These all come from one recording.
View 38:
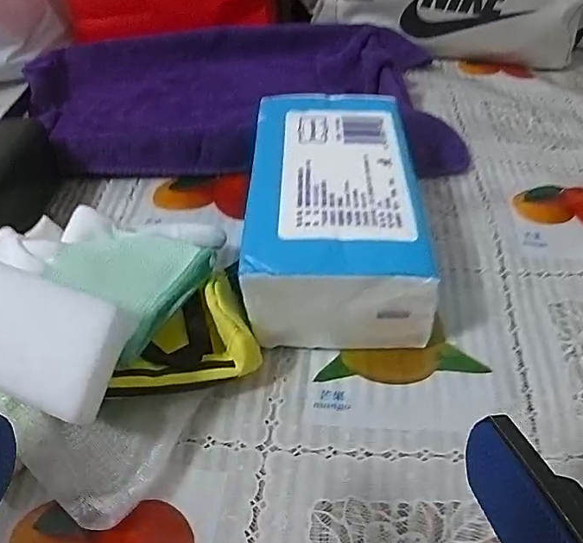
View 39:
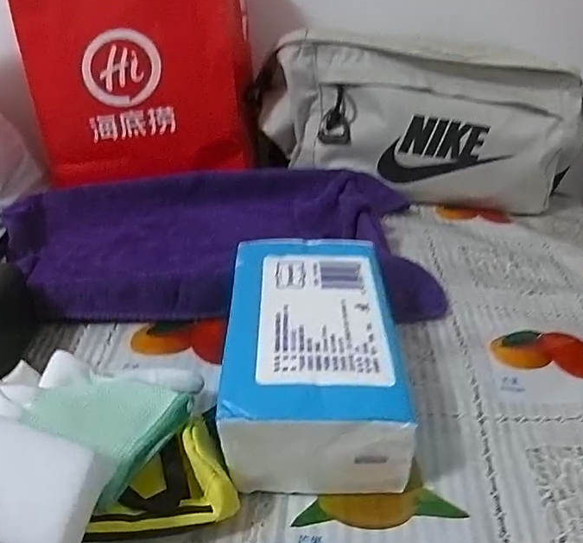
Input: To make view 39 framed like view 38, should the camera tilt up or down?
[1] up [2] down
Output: 2
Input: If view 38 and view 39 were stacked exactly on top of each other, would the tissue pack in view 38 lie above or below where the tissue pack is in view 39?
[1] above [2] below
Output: 1
